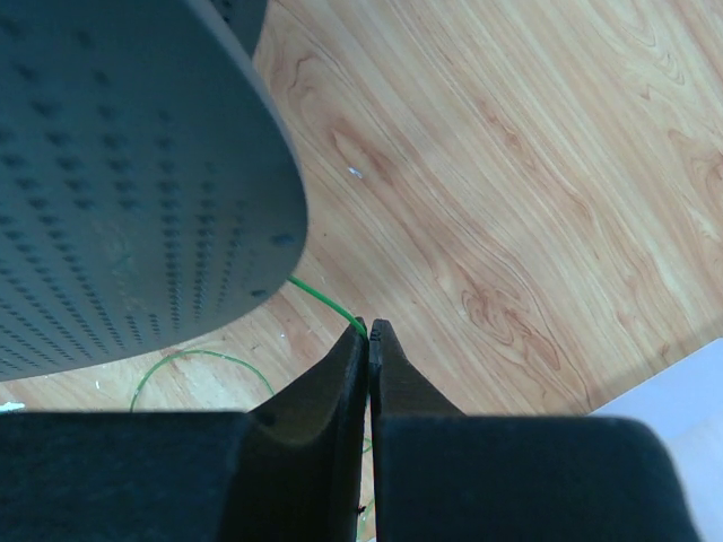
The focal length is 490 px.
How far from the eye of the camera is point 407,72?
288mm

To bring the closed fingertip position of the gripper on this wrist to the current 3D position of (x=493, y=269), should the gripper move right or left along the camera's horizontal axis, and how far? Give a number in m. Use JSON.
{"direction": "right", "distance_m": 0.079}

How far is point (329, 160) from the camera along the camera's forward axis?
0.944ft

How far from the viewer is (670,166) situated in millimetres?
307

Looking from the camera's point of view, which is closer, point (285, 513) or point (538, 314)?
point (285, 513)

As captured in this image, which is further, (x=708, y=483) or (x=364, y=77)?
(x=708, y=483)

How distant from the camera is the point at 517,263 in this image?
0.302 meters

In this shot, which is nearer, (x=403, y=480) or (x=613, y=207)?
(x=403, y=480)

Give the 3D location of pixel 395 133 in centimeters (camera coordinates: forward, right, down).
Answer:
(29.0, 2.1, -8.2)

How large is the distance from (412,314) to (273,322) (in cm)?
8.4

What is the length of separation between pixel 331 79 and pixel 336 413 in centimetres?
24.6

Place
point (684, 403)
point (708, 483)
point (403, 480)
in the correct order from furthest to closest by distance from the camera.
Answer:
1. point (708, 483)
2. point (684, 403)
3. point (403, 480)

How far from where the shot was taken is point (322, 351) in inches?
11.62

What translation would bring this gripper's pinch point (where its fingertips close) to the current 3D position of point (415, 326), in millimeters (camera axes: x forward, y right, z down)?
(150, 30, 16)

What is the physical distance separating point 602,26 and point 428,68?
11.8cm

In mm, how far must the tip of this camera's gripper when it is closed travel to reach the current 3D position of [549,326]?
197

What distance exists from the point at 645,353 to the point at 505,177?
6.03 inches

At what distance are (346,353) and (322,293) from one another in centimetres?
18.1

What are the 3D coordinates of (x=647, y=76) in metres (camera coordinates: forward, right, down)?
(0.301, 0.186, -0.127)

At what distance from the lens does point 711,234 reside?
312 millimetres

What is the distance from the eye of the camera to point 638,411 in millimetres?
288

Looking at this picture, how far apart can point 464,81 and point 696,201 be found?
0.177m

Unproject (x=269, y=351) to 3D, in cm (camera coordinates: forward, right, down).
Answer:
(29.2, -5.4, 4.8)

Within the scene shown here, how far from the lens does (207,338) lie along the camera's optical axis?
0.289 m

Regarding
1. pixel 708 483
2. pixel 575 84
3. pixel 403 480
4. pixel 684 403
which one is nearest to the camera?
pixel 403 480

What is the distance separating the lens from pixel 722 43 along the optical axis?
11.96 inches

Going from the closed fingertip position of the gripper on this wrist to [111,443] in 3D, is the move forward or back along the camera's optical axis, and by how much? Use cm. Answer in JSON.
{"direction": "back", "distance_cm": 11.6}
